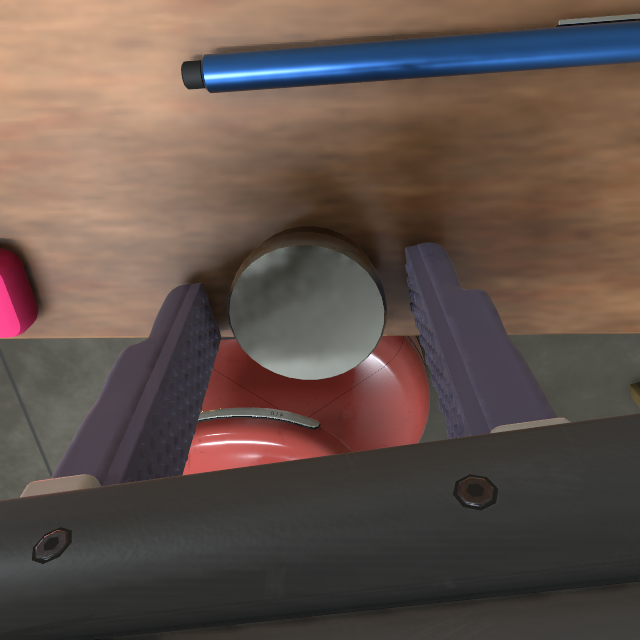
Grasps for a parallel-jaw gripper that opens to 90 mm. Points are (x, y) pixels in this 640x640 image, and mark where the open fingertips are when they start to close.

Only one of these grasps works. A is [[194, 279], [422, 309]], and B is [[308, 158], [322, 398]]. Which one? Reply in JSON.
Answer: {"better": "B", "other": "blocked"}

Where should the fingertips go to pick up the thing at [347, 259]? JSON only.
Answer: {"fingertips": [[308, 150], [311, 403]]}

